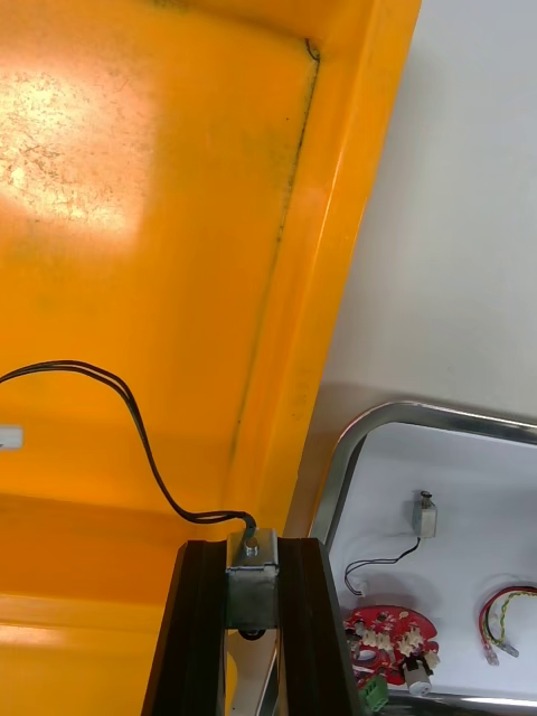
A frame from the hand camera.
Query: Out of the spot at [311, 374] and the spot at [210, 465], which one is the farther away?
Result: Of the spot at [311, 374] and the spot at [210, 465], the more remote from the camera is the spot at [210, 465].
Query: Relative to the camera, is the spot at [374, 599] farther off than the spot at [167, 455]? Answer yes or no.
Result: Yes.
Query: Length of the straight line joining the spot at [455, 189] and the spot at [210, 465] in mm? A rough figure will do.
Result: The real-world distance between the spot at [455, 189] and the spot at [210, 465] is approximately 209 millimeters.
Query: Need depth of the spot at [412, 417] from the camera. (in mm) A rough figure will do.
Result: The spot at [412, 417] appears at a camera distance of 236 millimeters.
Query: what is distance between the spot at [412, 417] and the spot at [374, 599]
(in mm) A rough figure will do.
Result: The actual distance between the spot at [412, 417] and the spot at [374, 599] is close to 148 millimeters.
Query: Could you estimate how far the spot at [121, 210] is from the camera in mm? A rough figure will do.
Result: The depth at the spot at [121, 210] is 222 millimeters.
Query: What's the 3D distance the spot at [121, 210] to the spot at [311, 374] in mm? A rough figure will do.
Result: The estimated distance from the spot at [311, 374] to the spot at [121, 210] is 128 millimeters.
